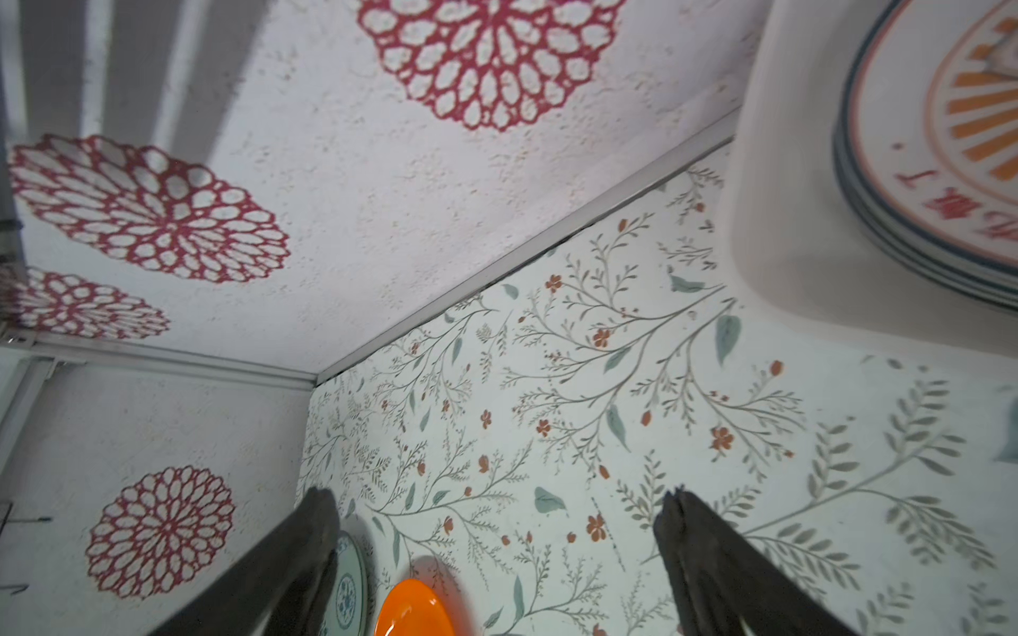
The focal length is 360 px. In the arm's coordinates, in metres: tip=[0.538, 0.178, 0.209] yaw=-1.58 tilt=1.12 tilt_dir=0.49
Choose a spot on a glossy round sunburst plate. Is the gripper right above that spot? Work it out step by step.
Glossy round sunburst plate: pixel (928, 104)
Spot straight below the gripper: (720, 497)
Gap right in the image ≈ 0.141 m
Gap up in the image ≈ 0.157 m
Image right, in the arm's axes = (cos(yaw), sin(yaw)) = (cos(-1.58), sin(-1.58)) = (-0.009, -1.000)
Image up, in the arm's axes = (-sin(yaw), cos(yaw)) = (1.000, -0.009)
Move = gap right · image right + gap up · image up = 0.141 · (-0.009, -1.000) + 0.157 · (1.000, -0.009) = (0.156, -0.142) m
New position = tip + move = (0.538, 0.178) + (0.156, -0.142) = (0.694, 0.036) m
Length of the move = √(0.156² + (-0.142)²) = 0.211 m
Lined up (within 0.02 m)? 0.211 ≥ 0.02, so no
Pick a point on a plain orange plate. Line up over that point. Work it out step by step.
Plain orange plate: pixel (411, 615)
Spot straight below the gripper: (720, 497)
Gap right in the image ≈ -0.302 m
Gap up in the image ≈ -0.099 m
Image right, in the arm's axes = (cos(yaw), sin(yaw)) = (cos(-1.58), sin(-1.58)) = (-0.009, -1.000)
Image up, in the arm's axes = (-sin(yaw), cos(yaw)) = (1.000, -0.009)
Move = gap right · image right + gap up · image up = -0.302 · (-0.009, -1.000) + (-0.099) · (1.000, -0.009) = (-0.096, 0.303) m
New position = tip + move = (0.538, 0.178) + (-0.096, 0.303) = (0.442, 0.481) m
Length of the move = √((-0.096)² + 0.303²) = 0.318 m
Lined up already (within 0.02 m)? 0.318 ≥ 0.02, so no
